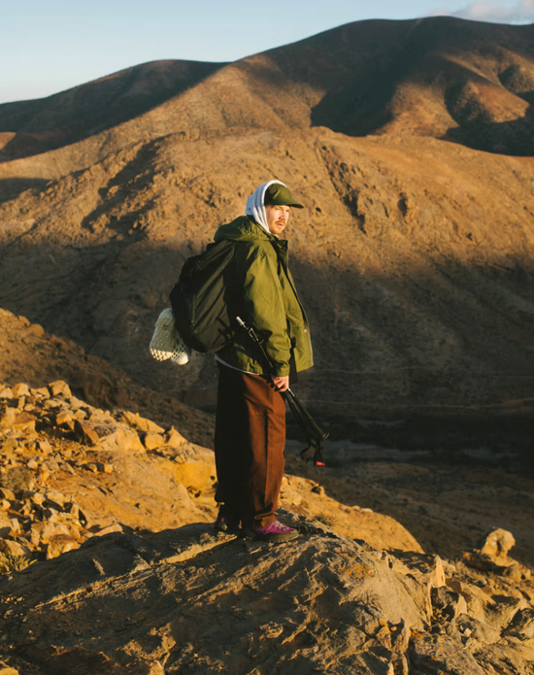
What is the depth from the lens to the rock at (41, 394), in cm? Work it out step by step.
Opposite edges: (30, 393), (49, 393)
Actual size parallel to the image plane ≈ 21.7 cm
Size in the image = 49 - 30 = 19 px
Focal length ≈ 590 px
Distance from the camera = focal length * actual size / size in the image = 590 * 21.7 / 19 = 673.8 cm
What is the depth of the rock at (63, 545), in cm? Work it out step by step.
Opposite edges: (46, 558), (79, 544)
Actual size parallel to the image plane ≈ 21.7 cm
Size in the image = sqrt((79 - 46)^2 + (558 - 544)^2) = 36 px
Distance from the camera = focal length * actual size / size in the image = 590 * 21.7 / 36 = 355.6 cm
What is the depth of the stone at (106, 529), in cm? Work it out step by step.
Opposite edges: (93, 533), (123, 528)
Actual size parallel to the image plane ≈ 20.6 cm
Size in the image = sqrt((123 - 93)^2 + (533 - 528)^2) = 30 px
Distance from the camera = focal length * actual size / size in the image = 590 * 20.6 / 30 = 405.1 cm
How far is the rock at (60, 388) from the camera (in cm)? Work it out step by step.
Opposite edges: (48, 389), (70, 389)
Actual size parallel to the image plane ≈ 26.6 cm
Size in the image = 70 - 48 = 22 px
Distance from the camera = focal length * actual size / size in the image = 590 * 26.6 / 22 = 713.4 cm
